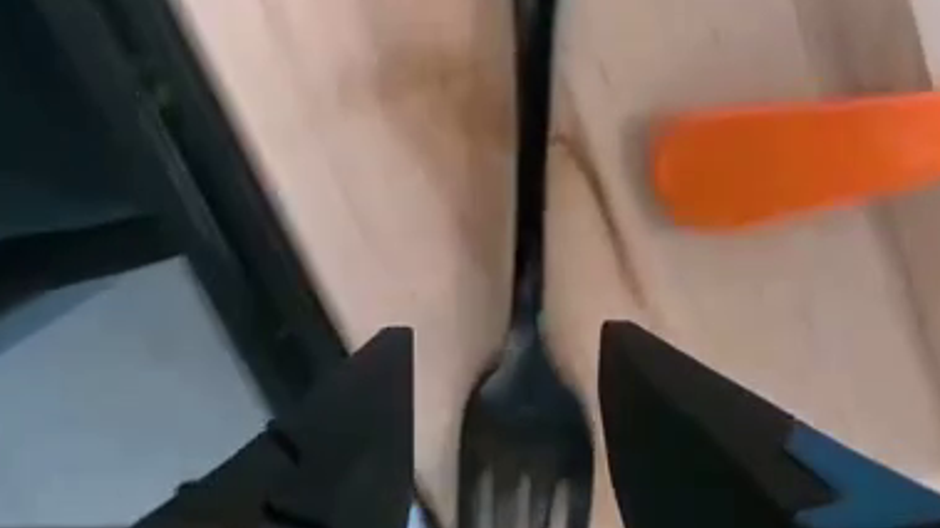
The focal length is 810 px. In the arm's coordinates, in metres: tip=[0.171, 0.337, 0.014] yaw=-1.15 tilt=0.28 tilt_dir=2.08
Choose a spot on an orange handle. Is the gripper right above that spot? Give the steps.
Orange handle: pixel (755, 162)
Spot straight below the gripper: (534, 292)
Gap right in the picture ≈ 0.029 m
Gap up in the picture ≈ 0.024 m
Picture right, in the arm's axes = (cos(yaw), sin(yaw)) = (cos(-1.15), sin(-1.15)) = (0.408, -0.913)
Picture up, in the arm's axes = (-sin(yaw), cos(yaw)) = (0.913, 0.408)
Move = gap right * picture right + gap up * picture up = 0.029 * (0.408, -0.913) + 0.024 * (0.913, 0.408) = (0.034, -0.017) m
Goal = tip + move = (0.171, 0.337) + (0.034, -0.017) = (0.205, 0.320) m
Distance to move = sqrt(0.034^2 + (-0.017)^2) = 0.038 m
Lined up (within 0.02 m)? 0.038 >= 0.02, so no
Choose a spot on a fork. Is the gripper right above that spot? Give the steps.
Fork: pixel (524, 420)
Spot straight below the gripper: (534, 292)
Gap right in the picture ≈ -0.001 m
Gap up in the picture ≈ -0.024 m
Picture right, in the arm's axes = (cos(yaw), sin(yaw)) = (cos(-1.15), sin(-1.15)) = (0.408, -0.913)
Picture up, in the arm's axes = (-sin(yaw), cos(yaw)) = (0.913, 0.408)
Move = gap right * picture right + gap up * picture up = -0.001 * (0.408, -0.913) + (-0.024) * (0.913, 0.408) = (-0.022, -0.009) m
Goal = tip + move = (0.171, 0.337) + (-0.022, -0.009) = (0.149, 0.328) m
Distance to move = sqrt((-0.022)^2 + (-0.009)^2) = 0.024 m
Lined up (within 0.02 m)? 0.024 >= 0.02, so no
